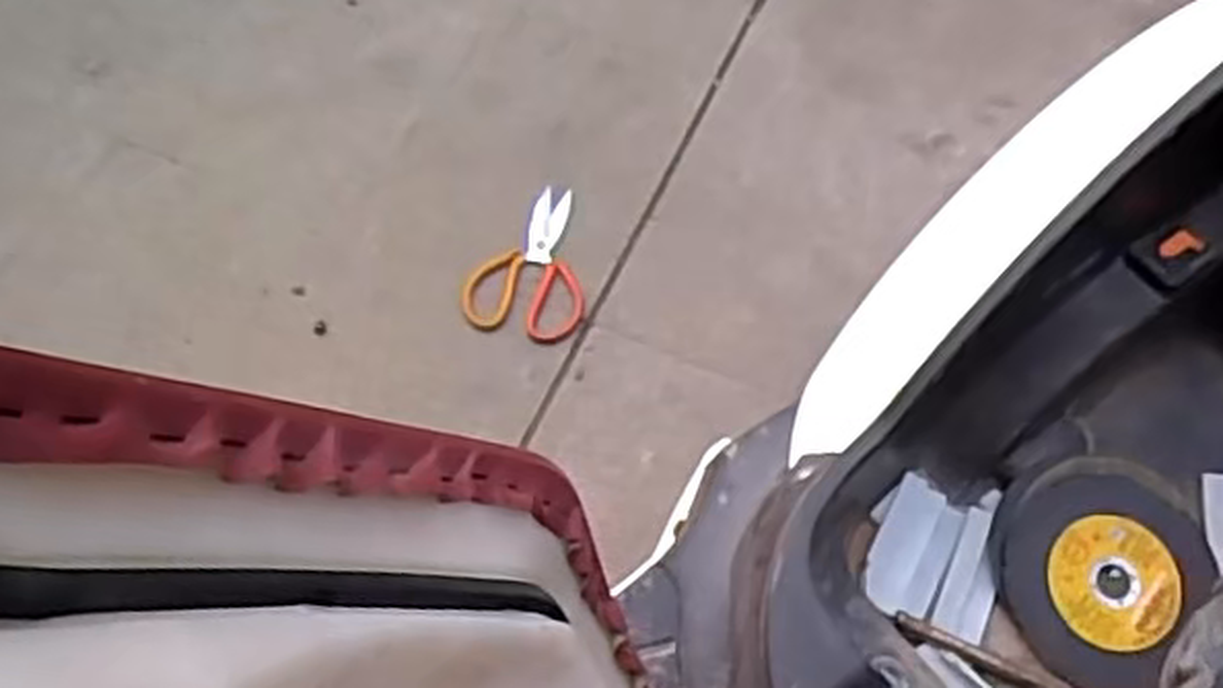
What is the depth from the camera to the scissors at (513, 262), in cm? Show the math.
Edges: (546, 186), (546, 343)
True size parallel to the image plane ≈ 17.3 cm
Apparent size = 343 − 186 = 157 px
Focal length ≈ 1150 px
Distance = focal length × true size ÷ apparent size = 1150 × 17.3 ÷ 157 = 126.7 cm
